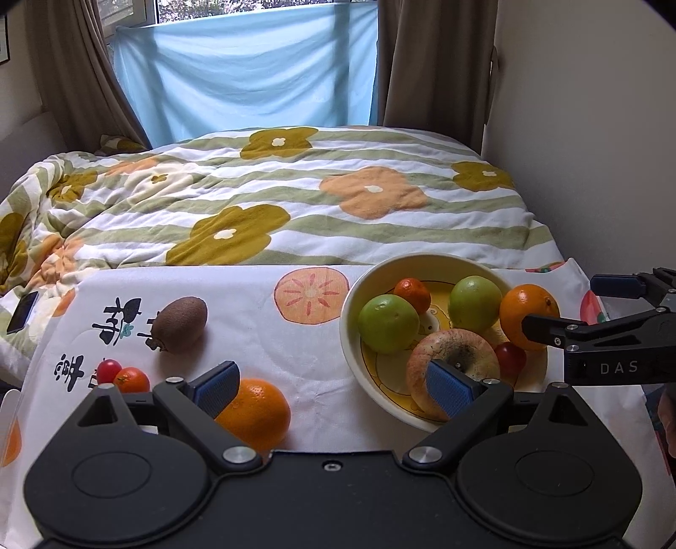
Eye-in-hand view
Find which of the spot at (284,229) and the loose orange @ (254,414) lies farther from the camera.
spot at (284,229)
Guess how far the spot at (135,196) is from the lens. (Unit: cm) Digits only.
84.3
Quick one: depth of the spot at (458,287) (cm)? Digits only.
28.2
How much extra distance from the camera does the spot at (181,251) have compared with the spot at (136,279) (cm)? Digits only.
31.7
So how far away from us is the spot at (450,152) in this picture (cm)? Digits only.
103.8
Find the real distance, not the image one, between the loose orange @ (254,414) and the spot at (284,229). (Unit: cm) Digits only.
53.4
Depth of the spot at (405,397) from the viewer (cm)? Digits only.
24.9
